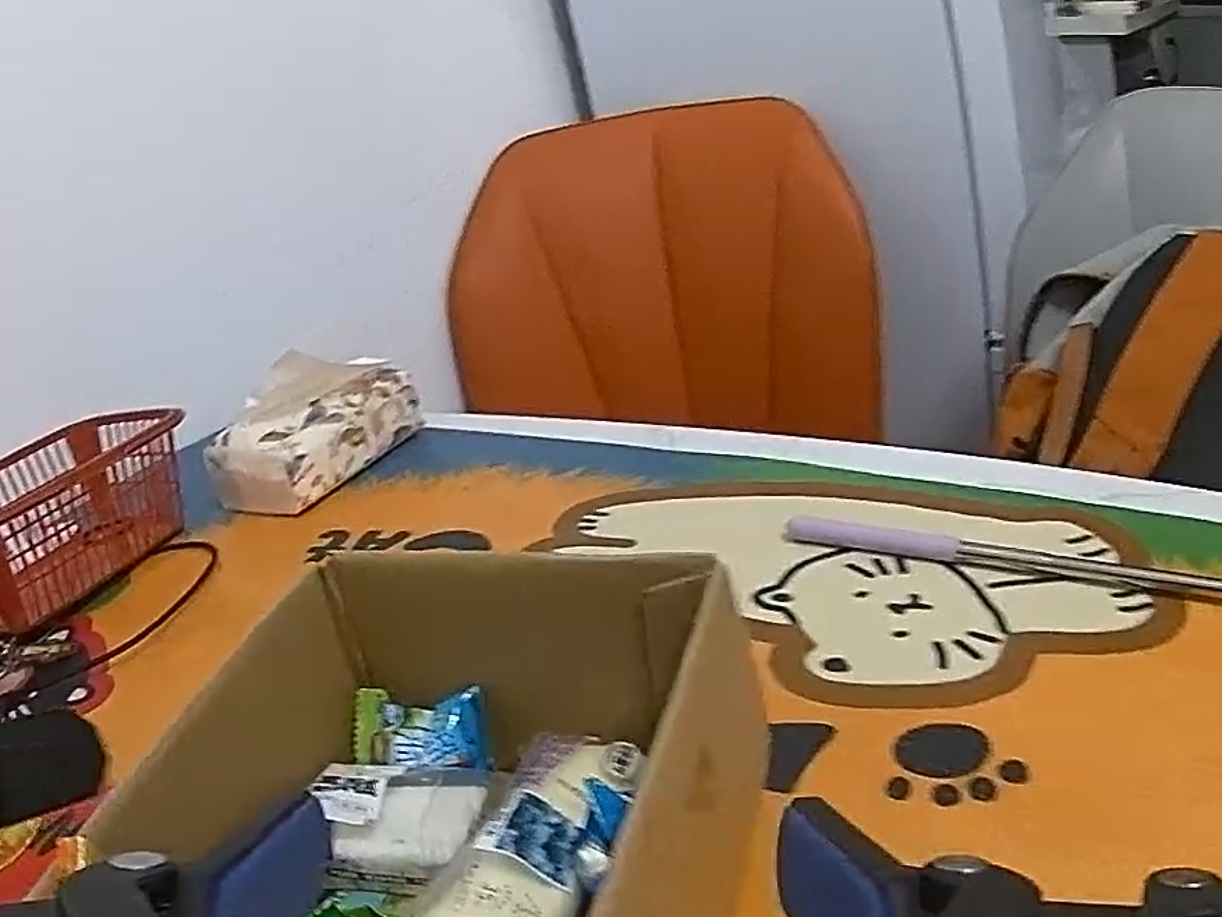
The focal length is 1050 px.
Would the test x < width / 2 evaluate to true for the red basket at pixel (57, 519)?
Yes
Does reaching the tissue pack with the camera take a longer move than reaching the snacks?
Yes
